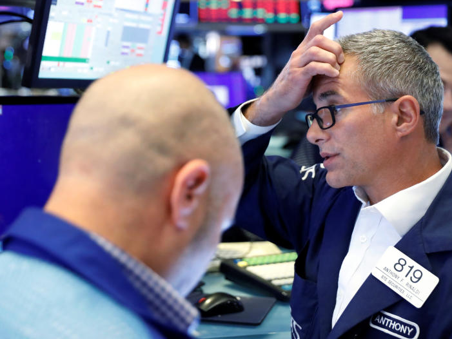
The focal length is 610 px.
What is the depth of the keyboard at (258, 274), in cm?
195.0
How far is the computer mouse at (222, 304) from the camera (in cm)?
167.0
